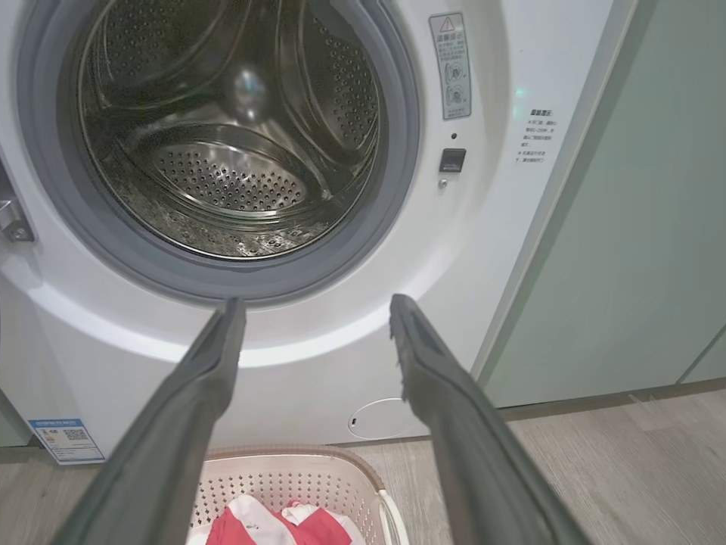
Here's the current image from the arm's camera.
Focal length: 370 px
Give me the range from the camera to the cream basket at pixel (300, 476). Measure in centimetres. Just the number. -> 47.9
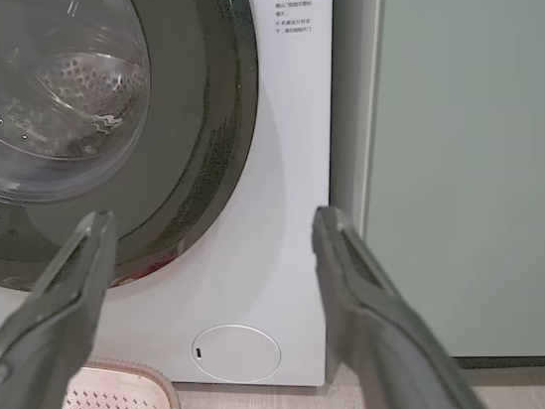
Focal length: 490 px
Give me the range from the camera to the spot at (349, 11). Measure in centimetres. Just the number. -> 41.3
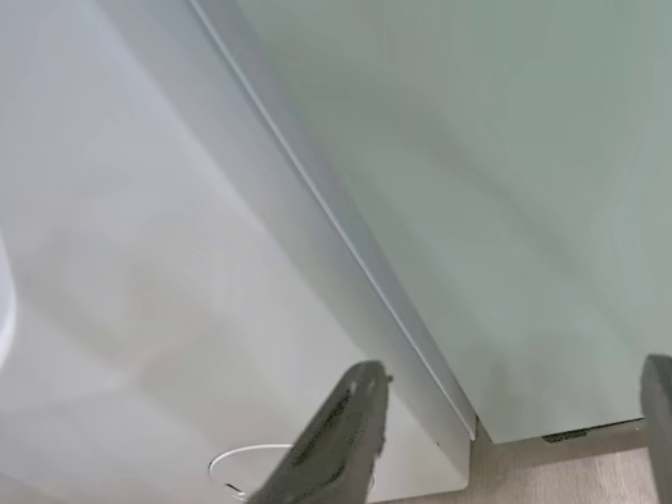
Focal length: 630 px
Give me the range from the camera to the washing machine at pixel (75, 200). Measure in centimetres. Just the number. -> 28.3
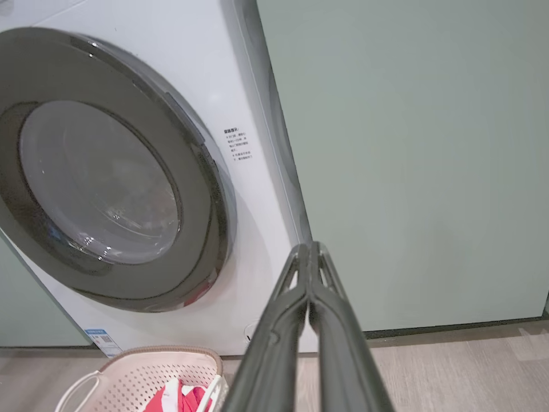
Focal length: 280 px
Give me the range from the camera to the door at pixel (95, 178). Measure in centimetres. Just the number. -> 54.3
